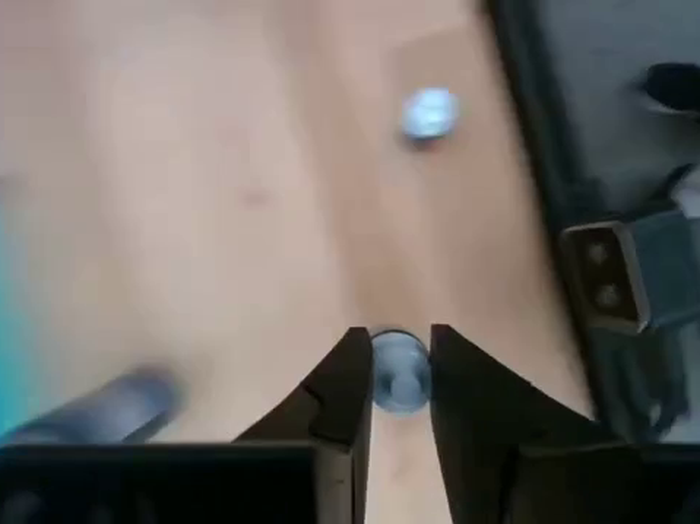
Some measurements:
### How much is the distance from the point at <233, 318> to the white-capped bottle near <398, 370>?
About 0.145 m

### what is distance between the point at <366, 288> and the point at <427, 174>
About 0.061 m

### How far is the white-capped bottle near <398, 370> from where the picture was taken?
About 0.097 m

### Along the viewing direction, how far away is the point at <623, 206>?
About 0.218 m

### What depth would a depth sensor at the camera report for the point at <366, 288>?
About 0.225 m

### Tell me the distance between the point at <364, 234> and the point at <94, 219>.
About 0.130 m

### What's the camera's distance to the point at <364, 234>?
About 0.225 m

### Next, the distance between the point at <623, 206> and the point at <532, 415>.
About 0.191 m

